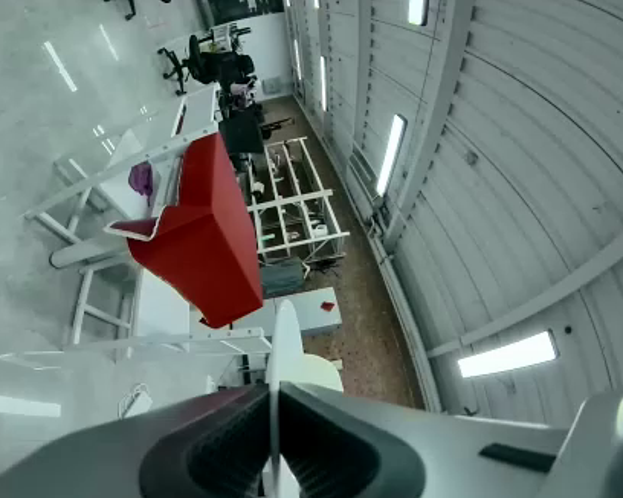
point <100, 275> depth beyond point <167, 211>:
25.9 cm
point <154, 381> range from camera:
106.3 cm
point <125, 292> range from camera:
104.6 cm
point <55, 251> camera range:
62.8 cm
